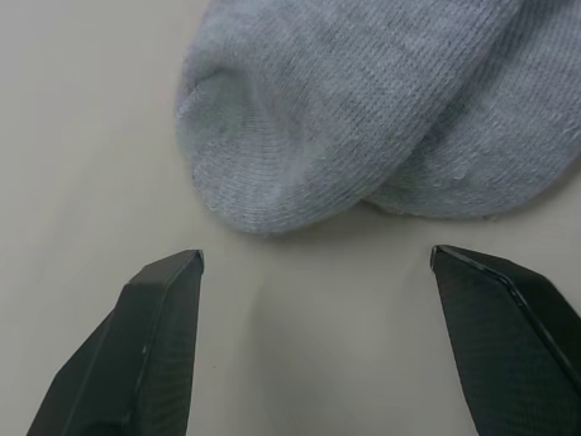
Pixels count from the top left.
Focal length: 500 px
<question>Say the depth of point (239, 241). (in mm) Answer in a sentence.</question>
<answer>From where the picture was taken, point (239, 241) is about 115mm away.</answer>
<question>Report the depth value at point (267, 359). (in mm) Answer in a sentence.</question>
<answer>Point (267, 359) is at a depth of 107mm.</answer>
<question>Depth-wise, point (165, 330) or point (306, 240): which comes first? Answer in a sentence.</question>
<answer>Between point (165, 330) and point (306, 240), the one closer to the camera is point (165, 330).</answer>
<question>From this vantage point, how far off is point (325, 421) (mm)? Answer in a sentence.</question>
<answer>The z-distance from the camera to point (325, 421) is 98mm.</answer>
